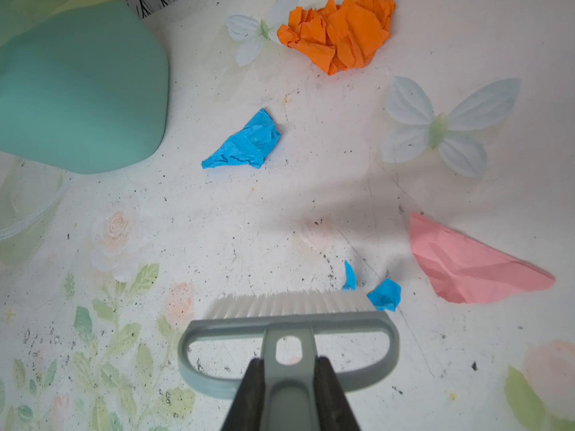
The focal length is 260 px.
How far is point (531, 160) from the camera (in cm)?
20.7
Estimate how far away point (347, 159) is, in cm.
26.1
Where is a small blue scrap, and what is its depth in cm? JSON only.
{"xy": [248, 146], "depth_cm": 29.9}
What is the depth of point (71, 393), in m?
0.338
